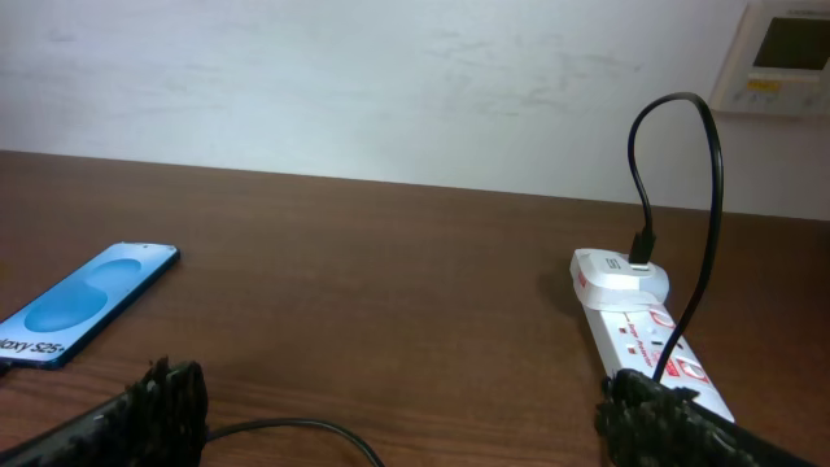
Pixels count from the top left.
Input: Where's the phone relative to the claw, left or right?
Output: left
Input: How much farther forward along the gripper's pointing direction is the phone than the fingertips, in cm?
Output: 18.6 cm
